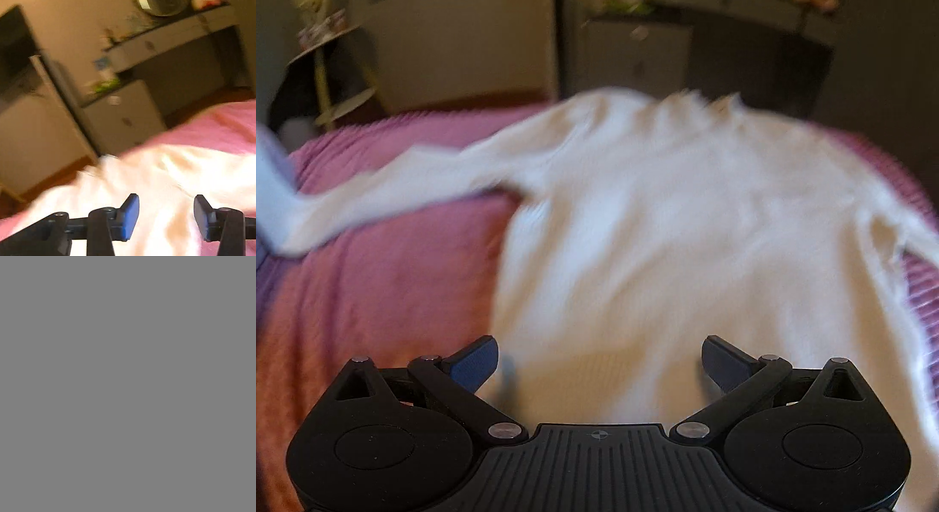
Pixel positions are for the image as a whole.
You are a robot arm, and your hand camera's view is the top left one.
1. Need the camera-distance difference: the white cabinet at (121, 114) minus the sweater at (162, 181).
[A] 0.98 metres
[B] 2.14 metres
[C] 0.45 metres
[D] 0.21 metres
[A] 0.98 metres
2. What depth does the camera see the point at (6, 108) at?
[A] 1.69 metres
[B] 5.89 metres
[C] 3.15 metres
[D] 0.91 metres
[A] 1.69 metres
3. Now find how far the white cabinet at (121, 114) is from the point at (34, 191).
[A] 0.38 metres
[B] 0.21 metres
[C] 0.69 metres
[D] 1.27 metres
[D] 1.27 metres
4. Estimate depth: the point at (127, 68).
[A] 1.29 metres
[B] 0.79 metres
[A] 1.29 metres
